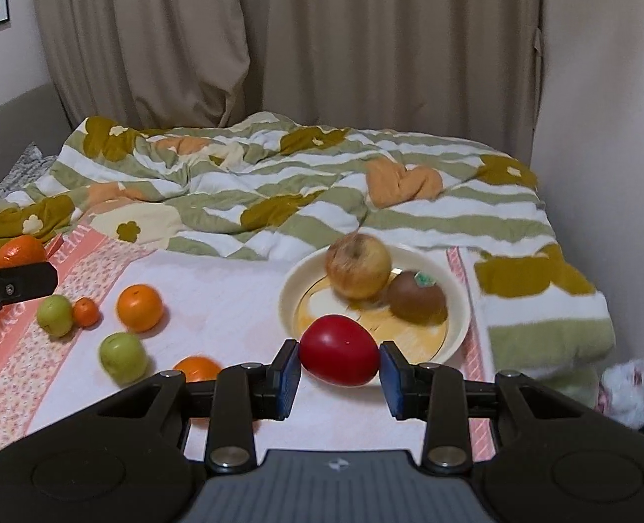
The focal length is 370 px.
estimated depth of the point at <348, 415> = 31.5cm.
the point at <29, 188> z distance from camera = 99.2cm.
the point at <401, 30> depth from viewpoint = 116.7cm.
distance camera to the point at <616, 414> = 52.3cm.
